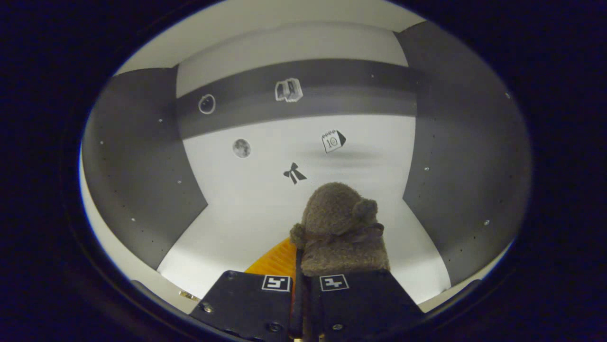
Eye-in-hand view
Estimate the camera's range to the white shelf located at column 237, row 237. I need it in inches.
The camera is 10.1 in from the white shelf located at column 237, row 237.
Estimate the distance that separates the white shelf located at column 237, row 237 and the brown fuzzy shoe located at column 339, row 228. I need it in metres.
About 0.241 m, straight-line.
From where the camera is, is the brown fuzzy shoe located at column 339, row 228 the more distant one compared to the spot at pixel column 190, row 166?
nope
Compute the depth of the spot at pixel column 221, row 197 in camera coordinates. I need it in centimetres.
It's about 34.2 cm away.
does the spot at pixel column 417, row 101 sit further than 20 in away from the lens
nope
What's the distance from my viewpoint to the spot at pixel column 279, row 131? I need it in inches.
Roughly 10.3 in from the viewpoint.
